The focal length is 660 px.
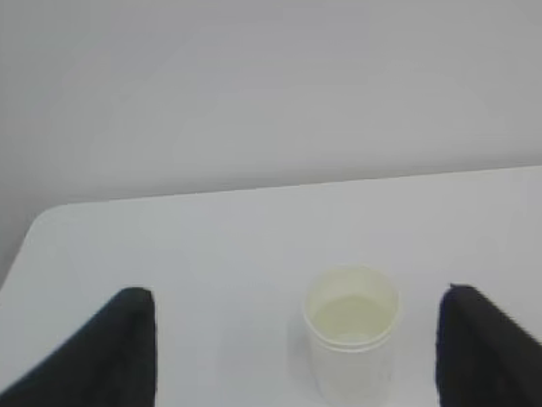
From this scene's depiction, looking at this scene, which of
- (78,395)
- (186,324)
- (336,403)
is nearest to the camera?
(78,395)

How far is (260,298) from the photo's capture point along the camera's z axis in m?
0.580

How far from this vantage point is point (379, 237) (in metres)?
0.623

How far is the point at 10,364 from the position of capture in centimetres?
55.4

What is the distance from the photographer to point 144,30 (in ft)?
1.959

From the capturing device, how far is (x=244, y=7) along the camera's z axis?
1.908 feet

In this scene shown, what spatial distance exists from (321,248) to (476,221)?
0.489 ft

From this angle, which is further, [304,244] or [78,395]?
[304,244]

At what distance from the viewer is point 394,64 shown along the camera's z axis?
0.623 m

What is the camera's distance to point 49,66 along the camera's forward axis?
623mm

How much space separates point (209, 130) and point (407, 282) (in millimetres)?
252

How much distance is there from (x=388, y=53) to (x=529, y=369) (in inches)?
21.90

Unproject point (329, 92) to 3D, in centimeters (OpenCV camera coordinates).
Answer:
(5.8, -10.9, 64.5)

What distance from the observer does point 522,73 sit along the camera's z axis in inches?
24.89

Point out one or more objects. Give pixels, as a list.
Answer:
- cup [352,337]

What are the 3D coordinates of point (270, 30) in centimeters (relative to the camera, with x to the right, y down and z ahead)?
(-0.1, -15.8, 59.8)

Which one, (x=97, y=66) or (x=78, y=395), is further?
(x=97, y=66)

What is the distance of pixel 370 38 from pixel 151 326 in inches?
20.77
